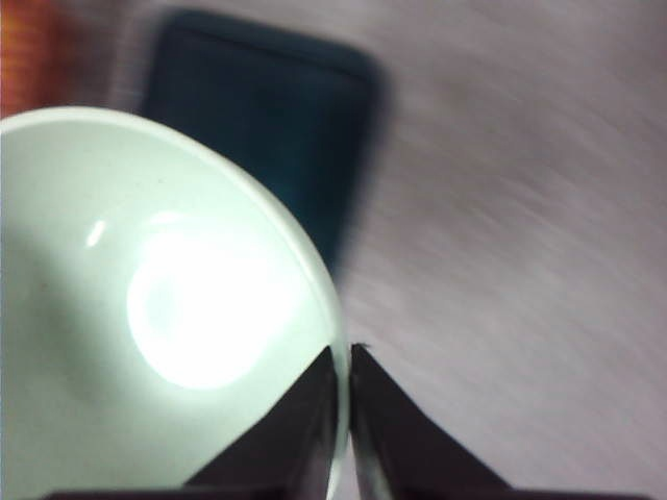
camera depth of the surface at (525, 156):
10 inches
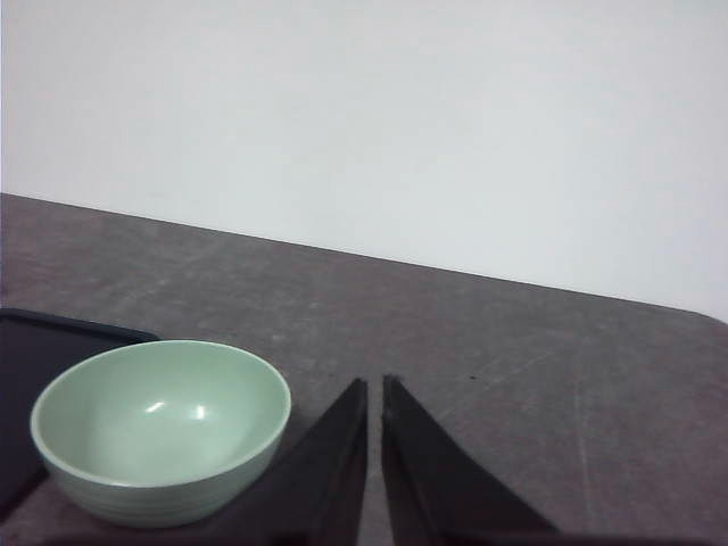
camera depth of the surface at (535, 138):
27 inches
